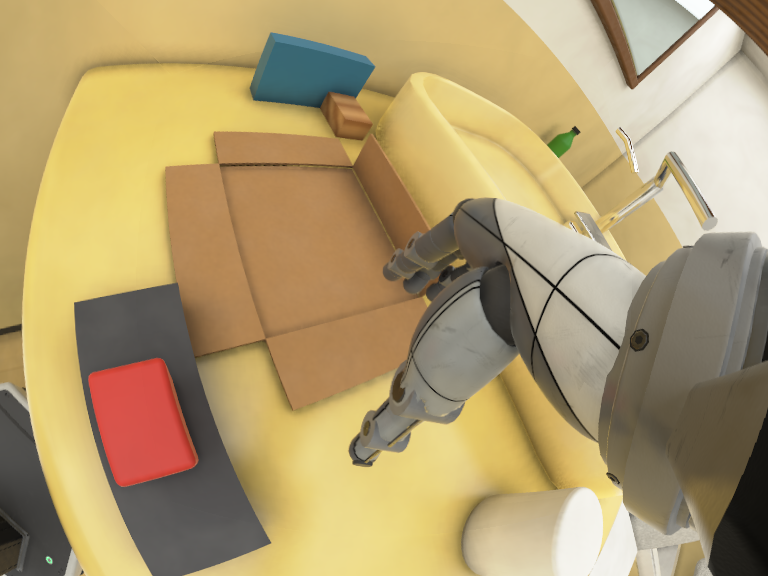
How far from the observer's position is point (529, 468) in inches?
12.54

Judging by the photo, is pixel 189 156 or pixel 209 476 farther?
pixel 189 156

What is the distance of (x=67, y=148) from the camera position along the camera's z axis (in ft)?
0.64

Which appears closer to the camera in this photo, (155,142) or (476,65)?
(155,142)

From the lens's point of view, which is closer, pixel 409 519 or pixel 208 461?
pixel 208 461

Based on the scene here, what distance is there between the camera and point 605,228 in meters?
0.69

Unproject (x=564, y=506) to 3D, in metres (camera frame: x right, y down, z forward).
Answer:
(0.143, 0.173, 0.179)

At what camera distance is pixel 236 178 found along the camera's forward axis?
0.979 feet

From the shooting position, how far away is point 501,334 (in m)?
0.08

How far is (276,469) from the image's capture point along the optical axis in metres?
0.20

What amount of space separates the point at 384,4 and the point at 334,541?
728 millimetres

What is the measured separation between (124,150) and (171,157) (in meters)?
0.06

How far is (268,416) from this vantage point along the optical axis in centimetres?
21.4

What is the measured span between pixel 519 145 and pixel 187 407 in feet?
3.09

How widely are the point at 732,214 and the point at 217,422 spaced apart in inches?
98.27

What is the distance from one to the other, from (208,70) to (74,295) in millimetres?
409

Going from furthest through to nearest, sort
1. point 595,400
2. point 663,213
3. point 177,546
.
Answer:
point 663,213 > point 177,546 > point 595,400

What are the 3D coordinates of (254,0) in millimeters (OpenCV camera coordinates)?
(-196, -435, 307)

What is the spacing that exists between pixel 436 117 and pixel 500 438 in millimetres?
406

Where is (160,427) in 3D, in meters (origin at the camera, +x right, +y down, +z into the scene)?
(-0.102, 0.063, 0.108)

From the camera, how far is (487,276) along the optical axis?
8.7 cm

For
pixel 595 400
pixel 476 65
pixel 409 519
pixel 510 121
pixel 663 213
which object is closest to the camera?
pixel 595 400

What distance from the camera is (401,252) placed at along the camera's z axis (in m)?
0.20
